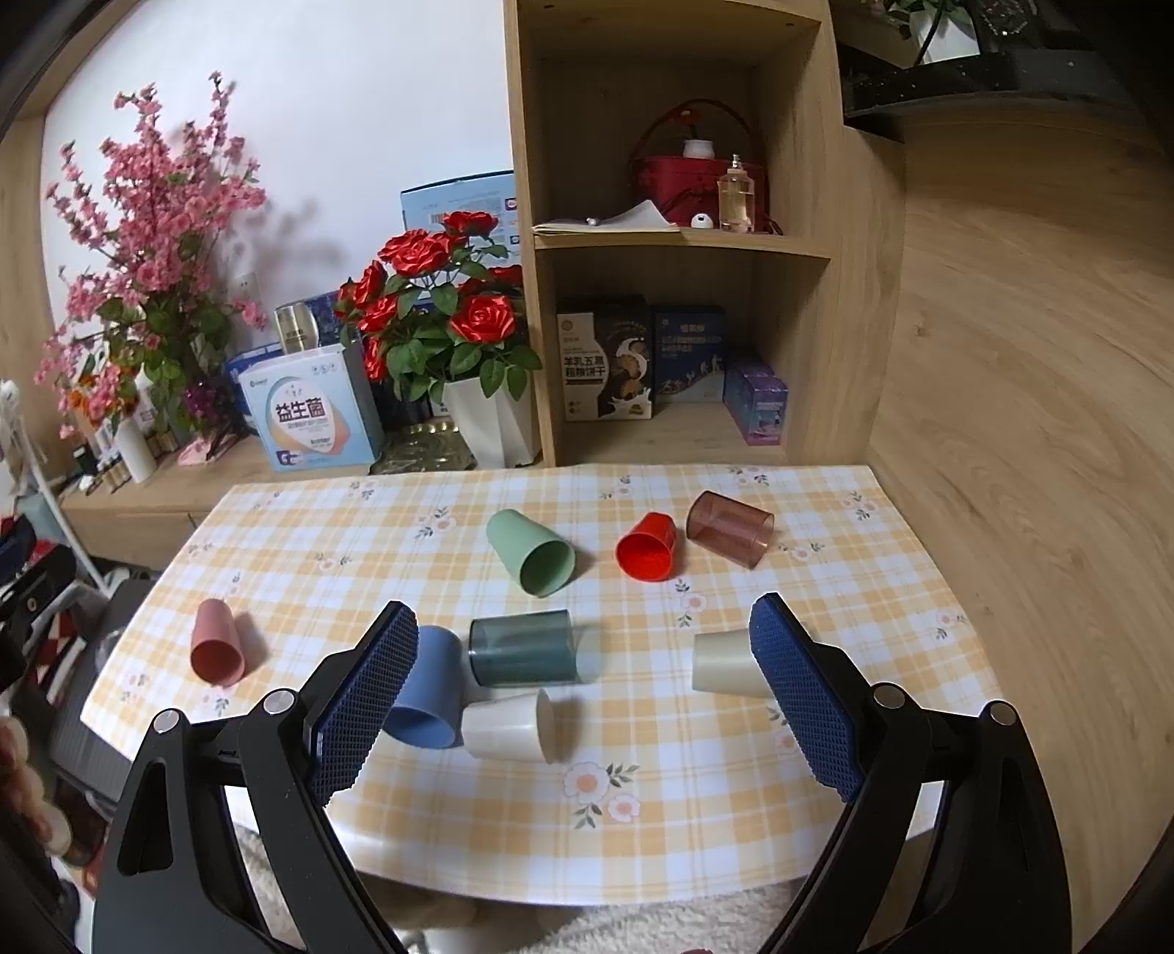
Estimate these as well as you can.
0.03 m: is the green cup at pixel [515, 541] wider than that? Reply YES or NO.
YES
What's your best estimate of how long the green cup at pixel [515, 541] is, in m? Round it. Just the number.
0.12
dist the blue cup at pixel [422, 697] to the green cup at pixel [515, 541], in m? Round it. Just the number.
0.21
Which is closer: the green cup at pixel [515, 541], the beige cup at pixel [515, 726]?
beige cup
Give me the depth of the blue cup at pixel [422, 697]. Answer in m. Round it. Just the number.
0.33
